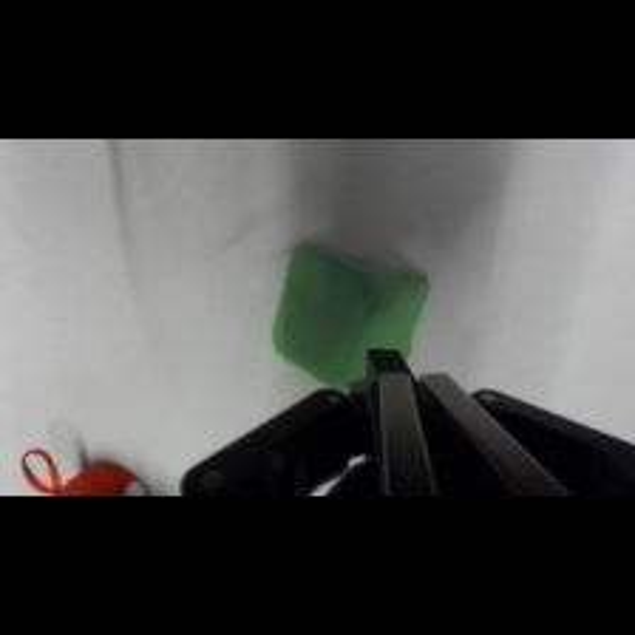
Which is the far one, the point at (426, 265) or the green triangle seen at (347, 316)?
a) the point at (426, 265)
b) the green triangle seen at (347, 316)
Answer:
a
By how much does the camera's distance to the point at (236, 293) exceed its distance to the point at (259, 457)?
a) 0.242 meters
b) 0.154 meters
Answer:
b
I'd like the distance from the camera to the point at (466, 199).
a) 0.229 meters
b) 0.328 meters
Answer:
a
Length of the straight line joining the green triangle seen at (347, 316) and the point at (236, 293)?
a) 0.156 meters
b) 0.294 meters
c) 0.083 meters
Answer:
c
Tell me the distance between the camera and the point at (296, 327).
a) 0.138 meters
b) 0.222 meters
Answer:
b
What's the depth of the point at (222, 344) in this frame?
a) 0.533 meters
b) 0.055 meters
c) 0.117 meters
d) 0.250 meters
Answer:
d
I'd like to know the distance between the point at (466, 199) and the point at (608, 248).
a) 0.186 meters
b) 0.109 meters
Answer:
b
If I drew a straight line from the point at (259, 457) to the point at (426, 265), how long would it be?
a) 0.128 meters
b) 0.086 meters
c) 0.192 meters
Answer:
c
